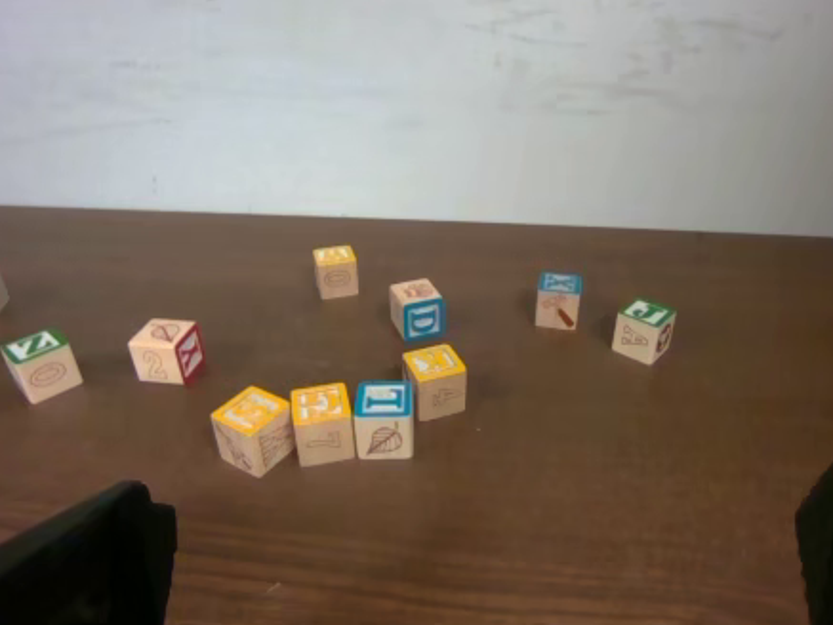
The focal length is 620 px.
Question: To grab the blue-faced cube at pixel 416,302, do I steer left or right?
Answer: The blue-faced cube at pixel 416,302? left.

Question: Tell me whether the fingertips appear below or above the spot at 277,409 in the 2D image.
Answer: In the 2D image, the fingertips are below the spot at 277,409.

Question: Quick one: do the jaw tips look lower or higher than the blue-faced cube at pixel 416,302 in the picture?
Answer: In the picture, the jaw tips appear lower than the blue-faced cube at pixel 416,302.

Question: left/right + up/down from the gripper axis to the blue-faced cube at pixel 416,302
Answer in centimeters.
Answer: The gripper should go 3.2 cm to the left and 11.5 cm down.

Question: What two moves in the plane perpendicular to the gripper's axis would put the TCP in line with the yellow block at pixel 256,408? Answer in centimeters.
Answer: Aligning the claw with the yellow block at pixel 256,408 in gripper coordinates takes 11.0 cm to the left and 12.3 cm down.

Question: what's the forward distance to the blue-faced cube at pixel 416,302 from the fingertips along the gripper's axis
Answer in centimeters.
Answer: 32.1 cm.

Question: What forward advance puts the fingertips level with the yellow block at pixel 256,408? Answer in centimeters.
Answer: Close to 20.3 cm.

